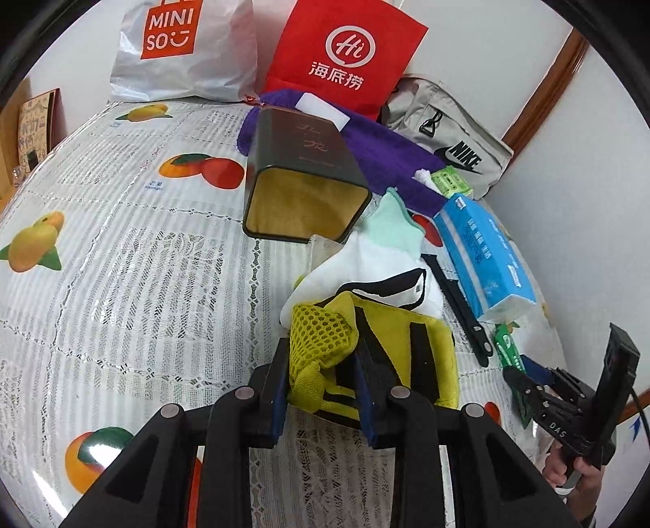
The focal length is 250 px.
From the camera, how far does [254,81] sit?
318 mm

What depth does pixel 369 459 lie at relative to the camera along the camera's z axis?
11.6cm

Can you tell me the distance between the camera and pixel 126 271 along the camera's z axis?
4.76 inches

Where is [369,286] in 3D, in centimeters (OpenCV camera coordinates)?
(2.9, 0.3, 14.5)

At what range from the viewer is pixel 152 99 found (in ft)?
0.776

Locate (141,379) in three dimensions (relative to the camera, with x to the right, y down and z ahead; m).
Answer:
(-0.090, 0.049, 0.095)

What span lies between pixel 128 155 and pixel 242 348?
0.226m

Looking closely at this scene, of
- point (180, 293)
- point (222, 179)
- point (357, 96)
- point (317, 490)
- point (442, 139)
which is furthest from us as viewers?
point (442, 139)

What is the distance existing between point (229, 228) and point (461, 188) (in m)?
0.354

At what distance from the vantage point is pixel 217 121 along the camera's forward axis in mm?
258

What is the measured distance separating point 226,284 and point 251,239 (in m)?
0.044

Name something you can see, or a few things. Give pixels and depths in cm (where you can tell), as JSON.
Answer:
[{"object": "desk", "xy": [122, 284], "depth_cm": 11.5}, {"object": "yellow mesh pouch", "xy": [323, 336]}]

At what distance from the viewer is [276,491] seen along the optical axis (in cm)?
9.0

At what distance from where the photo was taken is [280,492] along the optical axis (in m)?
0.091

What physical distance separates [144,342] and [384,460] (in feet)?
0.495

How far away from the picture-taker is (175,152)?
0.196 m

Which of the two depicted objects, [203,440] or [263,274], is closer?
[203,440]

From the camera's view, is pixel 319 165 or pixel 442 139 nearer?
pixel 319 165
